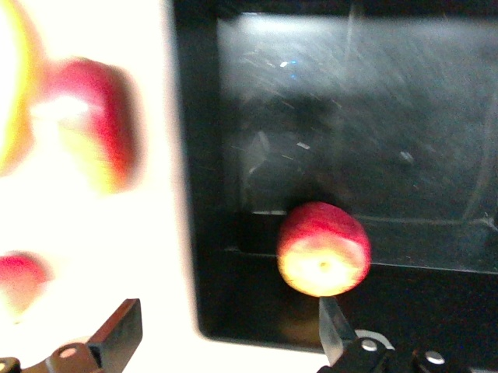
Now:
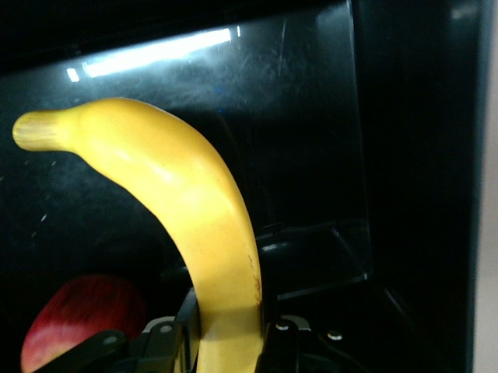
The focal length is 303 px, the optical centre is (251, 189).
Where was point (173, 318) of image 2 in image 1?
on the gripper
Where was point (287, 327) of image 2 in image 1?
on the gripper
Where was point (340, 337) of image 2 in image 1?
on the gripper
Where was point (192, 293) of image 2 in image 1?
on the gripper
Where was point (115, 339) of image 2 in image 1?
on the gripper
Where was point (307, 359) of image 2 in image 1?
on the gripper
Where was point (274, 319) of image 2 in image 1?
on the gripper
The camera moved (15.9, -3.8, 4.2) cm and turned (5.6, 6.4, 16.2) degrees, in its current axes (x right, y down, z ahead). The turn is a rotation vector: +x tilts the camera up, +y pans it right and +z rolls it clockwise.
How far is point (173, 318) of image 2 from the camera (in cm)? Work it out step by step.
Same point in image 1: it moves with the camera, so can't triangulate
Depth by eye ≈ 15.1 cm
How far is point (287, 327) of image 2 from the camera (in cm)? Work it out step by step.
Same point in image 1: it moves with the camera, so can't triangulate
Depth by eye ≈ 11.6 cm
